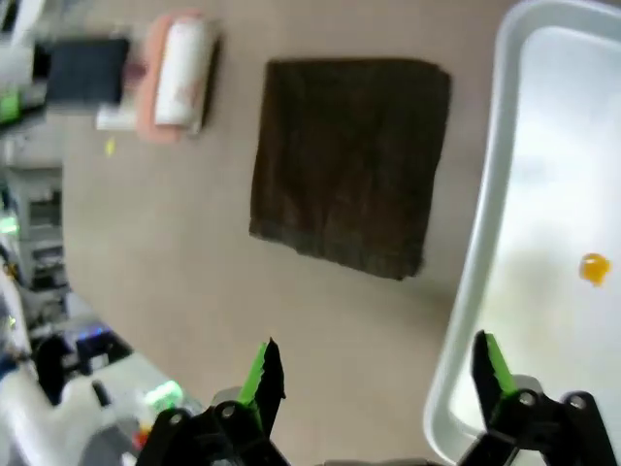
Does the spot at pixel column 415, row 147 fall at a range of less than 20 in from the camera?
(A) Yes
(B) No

(A) Yes

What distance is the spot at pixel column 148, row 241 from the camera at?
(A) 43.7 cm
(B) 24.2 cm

(A) 43.7 cm

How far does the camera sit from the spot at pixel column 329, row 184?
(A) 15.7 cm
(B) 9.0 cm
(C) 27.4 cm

(C) 27.4 cm

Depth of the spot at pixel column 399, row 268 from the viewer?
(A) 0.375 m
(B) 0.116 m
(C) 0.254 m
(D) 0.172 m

(C) 0.254 m

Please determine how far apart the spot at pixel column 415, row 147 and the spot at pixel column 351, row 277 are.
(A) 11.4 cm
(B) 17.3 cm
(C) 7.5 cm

(A) 11.4 cm

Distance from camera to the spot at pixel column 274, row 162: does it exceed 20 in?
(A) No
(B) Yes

(A) No

